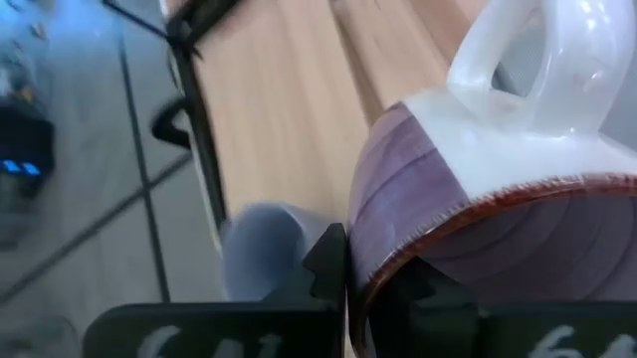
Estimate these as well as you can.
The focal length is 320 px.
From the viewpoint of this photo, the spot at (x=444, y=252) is 12.9 cm away.
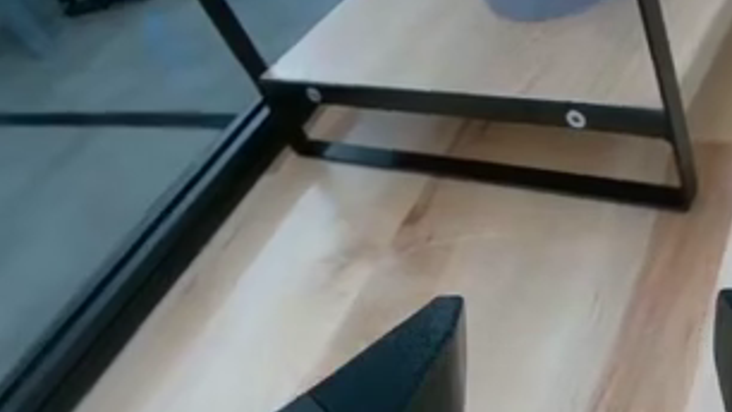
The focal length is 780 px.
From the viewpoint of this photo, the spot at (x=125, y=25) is 313.6 cm away.
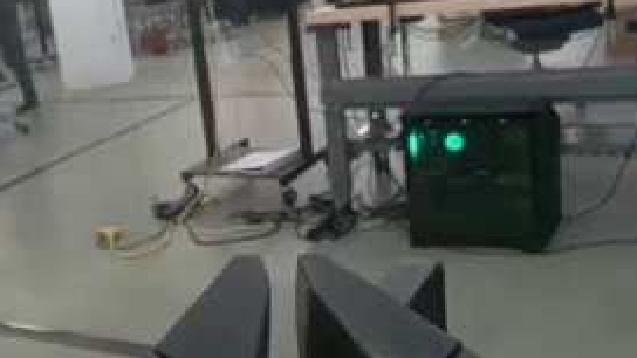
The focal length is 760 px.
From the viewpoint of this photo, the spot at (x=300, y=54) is 334.3 cm away.
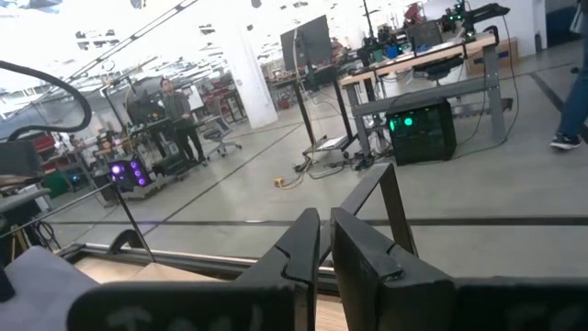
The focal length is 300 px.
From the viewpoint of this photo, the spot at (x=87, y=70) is 449.3 cm away.
